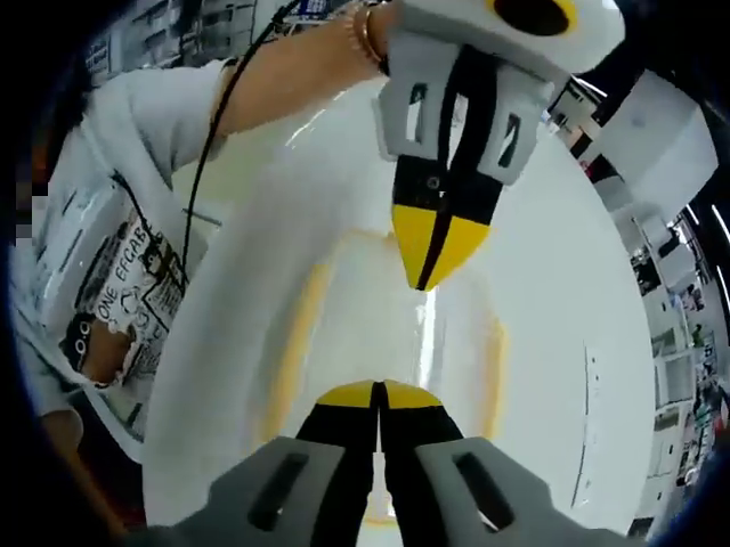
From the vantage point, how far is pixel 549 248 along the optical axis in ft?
1.17

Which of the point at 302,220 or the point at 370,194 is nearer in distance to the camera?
the point at 302,220

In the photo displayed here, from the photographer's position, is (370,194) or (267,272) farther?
(370,194)

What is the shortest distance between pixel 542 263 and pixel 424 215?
1.104 feet

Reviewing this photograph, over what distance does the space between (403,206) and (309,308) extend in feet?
0.47

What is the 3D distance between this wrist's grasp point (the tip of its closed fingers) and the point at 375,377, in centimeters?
7.6

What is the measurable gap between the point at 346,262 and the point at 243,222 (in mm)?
124

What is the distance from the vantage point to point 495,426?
195mm

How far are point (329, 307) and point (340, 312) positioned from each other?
0.038 ft

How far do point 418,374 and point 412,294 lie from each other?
0.08m

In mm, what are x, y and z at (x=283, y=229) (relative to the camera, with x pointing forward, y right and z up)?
(237, -102, 50)

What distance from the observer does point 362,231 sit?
0.856 feet

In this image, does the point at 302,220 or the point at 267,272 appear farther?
the point at 302,220

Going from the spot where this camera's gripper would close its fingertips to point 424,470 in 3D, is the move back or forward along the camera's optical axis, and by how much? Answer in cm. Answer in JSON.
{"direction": "back", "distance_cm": 8.2}

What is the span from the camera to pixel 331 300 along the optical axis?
217 millimetres

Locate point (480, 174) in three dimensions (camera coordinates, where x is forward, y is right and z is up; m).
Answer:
(0.093, 0.045, 0.045)

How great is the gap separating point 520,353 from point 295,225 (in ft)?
0.98

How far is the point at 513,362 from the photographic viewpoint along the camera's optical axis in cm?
23.5

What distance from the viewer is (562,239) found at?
0.39m

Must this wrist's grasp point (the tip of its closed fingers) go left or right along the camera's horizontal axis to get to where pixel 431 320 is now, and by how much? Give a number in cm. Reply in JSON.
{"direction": "right", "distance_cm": 4.0}

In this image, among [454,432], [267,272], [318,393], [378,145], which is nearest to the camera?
[454,432]

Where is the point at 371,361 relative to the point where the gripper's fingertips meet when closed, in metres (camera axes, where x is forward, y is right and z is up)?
(0.073, -0.019, -0.018)

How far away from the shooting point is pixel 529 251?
33.4 centimetres

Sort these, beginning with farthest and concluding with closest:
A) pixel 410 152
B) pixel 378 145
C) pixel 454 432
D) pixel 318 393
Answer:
pixel 378 145 > pixel 318 393 > pixel 410 152 > pixel 454 432

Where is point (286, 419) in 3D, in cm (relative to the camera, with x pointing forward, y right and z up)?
(15.9, -7.5, -11.5)

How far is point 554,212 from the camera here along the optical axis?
1.438 ft

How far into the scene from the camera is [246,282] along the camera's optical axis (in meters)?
0.20
